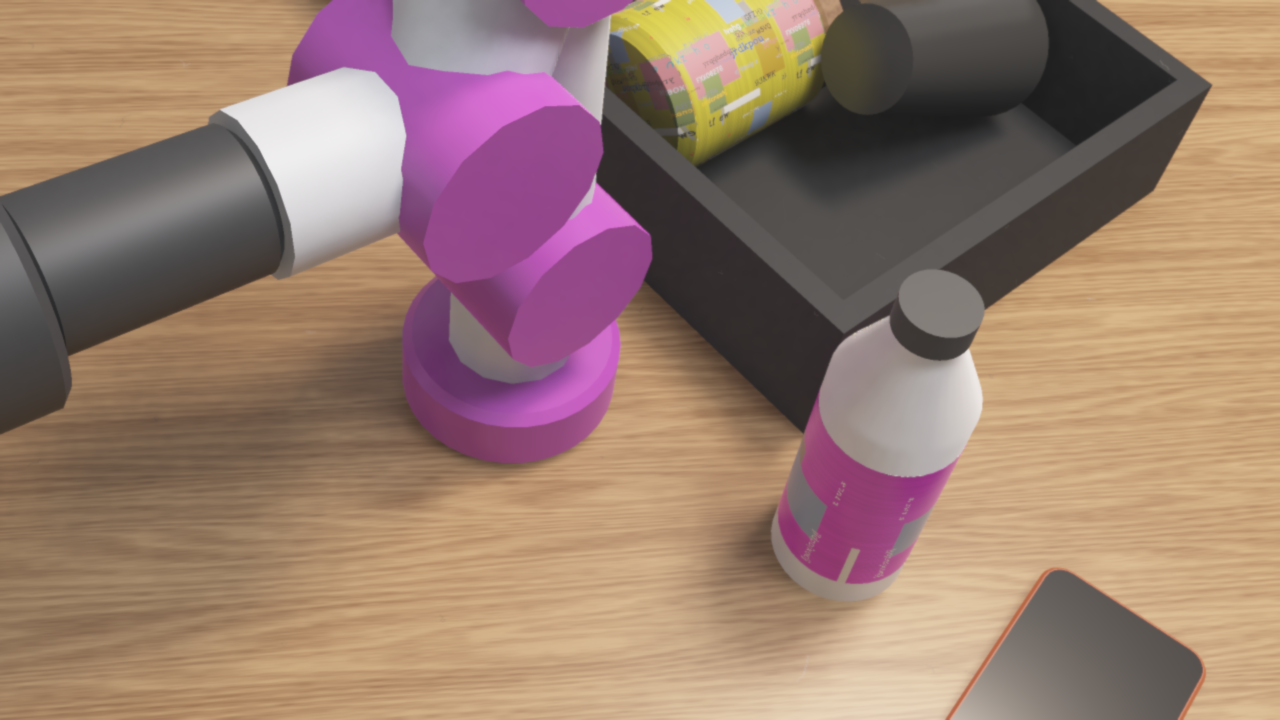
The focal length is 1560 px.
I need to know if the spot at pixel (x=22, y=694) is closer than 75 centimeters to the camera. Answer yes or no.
yes

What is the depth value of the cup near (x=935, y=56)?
72.4 centimeters

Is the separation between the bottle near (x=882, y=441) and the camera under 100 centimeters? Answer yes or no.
yes

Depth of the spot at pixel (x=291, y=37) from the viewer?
80.5 centimeters

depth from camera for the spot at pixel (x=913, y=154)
80.3 centimeters

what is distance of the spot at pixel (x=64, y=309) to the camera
42.3 centimeters

